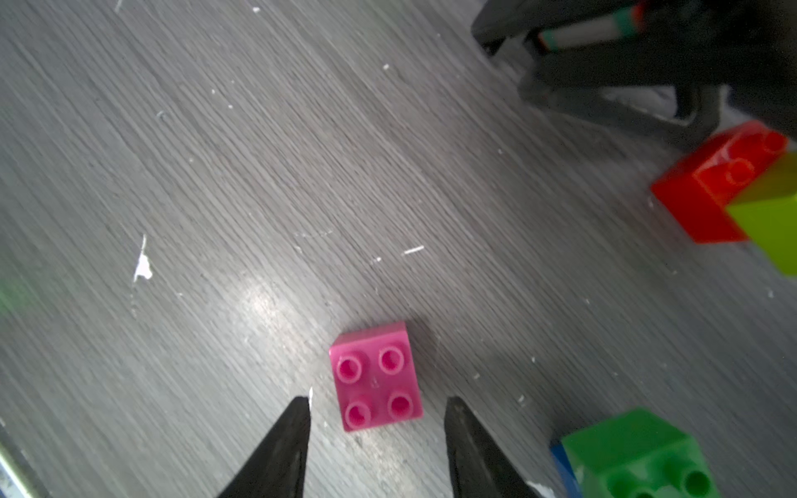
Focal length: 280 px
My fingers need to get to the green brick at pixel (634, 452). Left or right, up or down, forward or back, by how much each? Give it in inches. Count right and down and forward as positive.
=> [3.0, 0.1, -0.4]
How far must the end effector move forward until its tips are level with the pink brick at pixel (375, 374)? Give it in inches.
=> 0.4
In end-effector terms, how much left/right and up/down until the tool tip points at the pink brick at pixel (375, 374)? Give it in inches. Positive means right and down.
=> [-0.2, -0.1]
